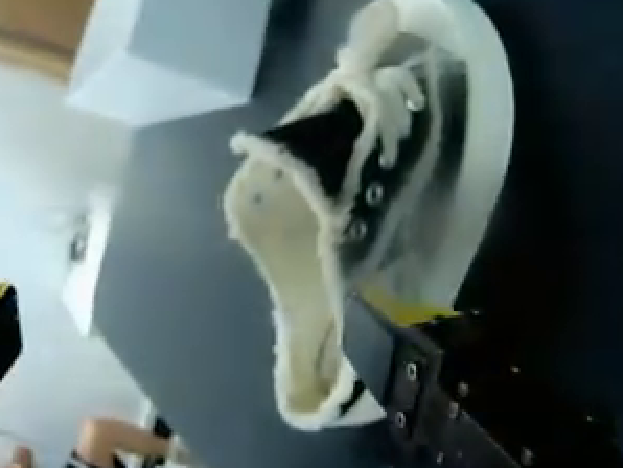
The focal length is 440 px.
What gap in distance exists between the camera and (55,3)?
111.9 centimetres

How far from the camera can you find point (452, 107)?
20.1cm

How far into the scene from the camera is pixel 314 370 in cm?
25.1

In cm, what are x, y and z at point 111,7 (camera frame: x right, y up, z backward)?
(-33.7, 39.2, -63.8)

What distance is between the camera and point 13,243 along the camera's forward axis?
4.277 ft

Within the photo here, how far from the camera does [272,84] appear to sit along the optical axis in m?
0.411

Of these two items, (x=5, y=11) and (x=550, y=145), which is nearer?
(x=550, y=145)

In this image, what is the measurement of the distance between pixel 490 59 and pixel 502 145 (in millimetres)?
43

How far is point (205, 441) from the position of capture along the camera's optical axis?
37.7cm

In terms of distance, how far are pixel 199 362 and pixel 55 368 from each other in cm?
145.1

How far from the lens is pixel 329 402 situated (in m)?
0.223

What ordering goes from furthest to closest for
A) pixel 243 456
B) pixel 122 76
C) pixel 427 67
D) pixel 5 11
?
1. pixel 5 11
2. pixel 122 76
3. pixel 243 456
4. pixel 427 67

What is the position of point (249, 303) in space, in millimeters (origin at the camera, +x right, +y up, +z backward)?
(-50, -60, -375)

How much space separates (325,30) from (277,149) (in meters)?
0.245

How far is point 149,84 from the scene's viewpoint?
430mm

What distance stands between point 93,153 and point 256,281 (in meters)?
1.311

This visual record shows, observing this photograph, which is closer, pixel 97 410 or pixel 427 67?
pixel 427 67

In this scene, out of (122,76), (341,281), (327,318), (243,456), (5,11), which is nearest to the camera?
(341,281)

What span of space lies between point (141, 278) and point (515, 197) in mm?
493

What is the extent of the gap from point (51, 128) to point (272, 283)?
55.81 inches

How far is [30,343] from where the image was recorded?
1.421m

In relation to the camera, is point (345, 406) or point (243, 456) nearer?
point (345, 406)

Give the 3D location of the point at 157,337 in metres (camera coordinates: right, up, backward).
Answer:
(-0.173, -0.128, -0.496)
